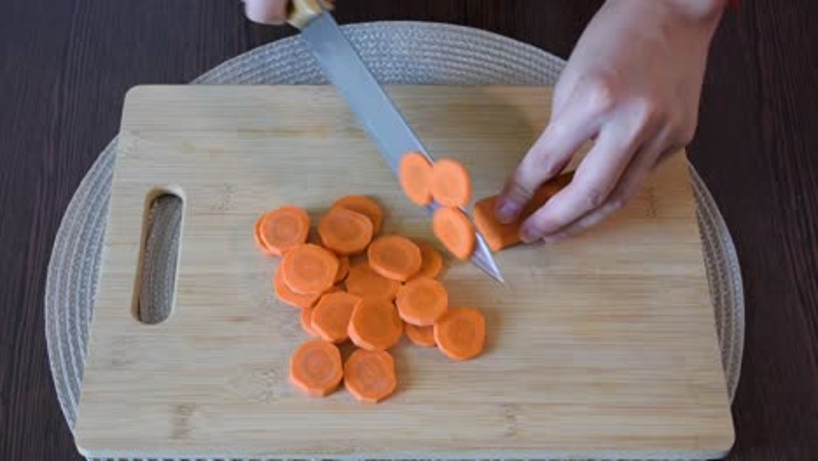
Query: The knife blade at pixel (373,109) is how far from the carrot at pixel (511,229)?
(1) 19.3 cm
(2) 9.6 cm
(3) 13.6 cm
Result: (2) 9.6 cm
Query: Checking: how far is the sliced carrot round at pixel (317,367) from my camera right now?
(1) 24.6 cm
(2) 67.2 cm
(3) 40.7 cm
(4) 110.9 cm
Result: (2) 67.2 cm
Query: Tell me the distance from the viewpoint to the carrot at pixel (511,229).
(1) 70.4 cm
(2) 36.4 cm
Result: (1) 70.4 cm
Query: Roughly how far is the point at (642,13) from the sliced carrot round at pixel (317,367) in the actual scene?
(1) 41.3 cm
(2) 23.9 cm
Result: (2) 23.9 cm
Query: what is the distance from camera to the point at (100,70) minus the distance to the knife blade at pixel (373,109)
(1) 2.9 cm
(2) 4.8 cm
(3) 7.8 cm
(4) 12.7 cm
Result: (4) 12.7 cm
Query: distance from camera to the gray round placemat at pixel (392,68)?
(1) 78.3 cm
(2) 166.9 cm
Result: (1) 78.3 cm
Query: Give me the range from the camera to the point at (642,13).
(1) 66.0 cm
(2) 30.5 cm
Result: (1) 66.0 cm
